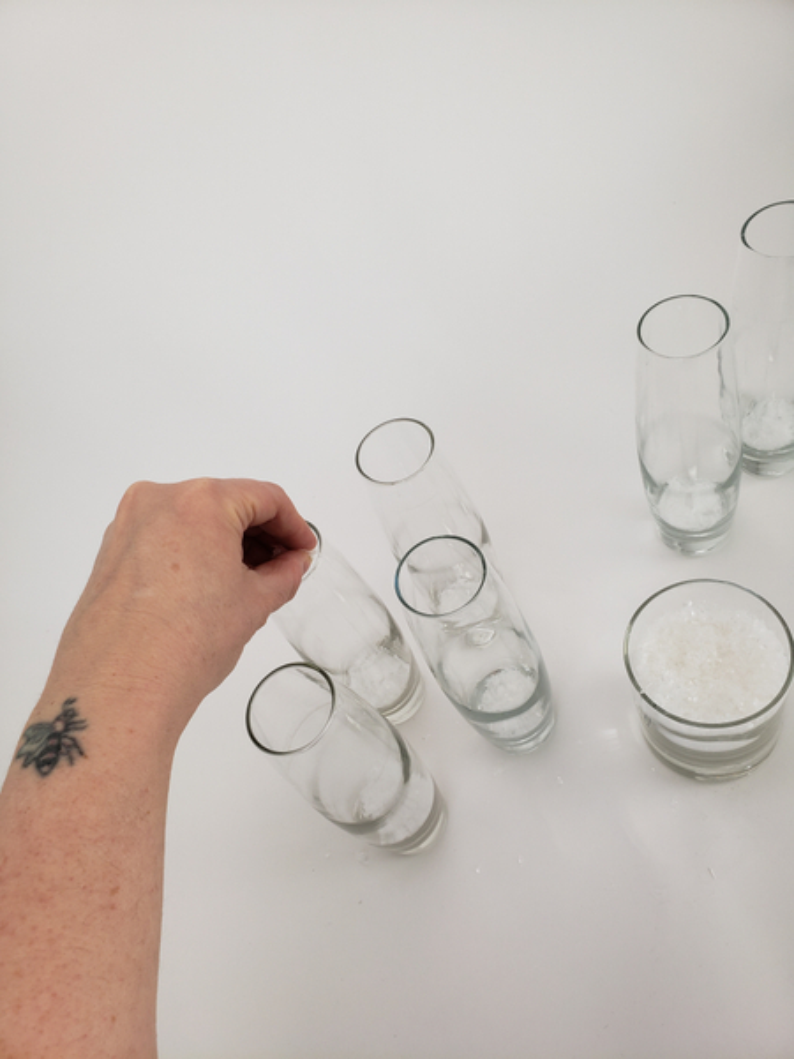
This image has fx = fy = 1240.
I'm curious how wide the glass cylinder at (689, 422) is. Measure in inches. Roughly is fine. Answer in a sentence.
The width of the glass cylinder at (689, 422) is 2 in.
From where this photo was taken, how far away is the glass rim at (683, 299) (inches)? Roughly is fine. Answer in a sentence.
The glass rim at (683, 299) is at a depth of 24 in.
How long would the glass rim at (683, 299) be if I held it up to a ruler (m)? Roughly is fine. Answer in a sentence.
Physically, the glass rim at (683, 299) is about 0.05 m in length.
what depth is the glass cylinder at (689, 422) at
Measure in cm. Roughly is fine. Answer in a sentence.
The z-distance from the camera to the glass cylinder at (689, 422) is 65 cm.
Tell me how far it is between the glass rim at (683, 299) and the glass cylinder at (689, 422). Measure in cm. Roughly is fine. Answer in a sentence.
distance from the glass rim at (683, 299) to the glass cylinder at (689, 422) is roughly 7 cm
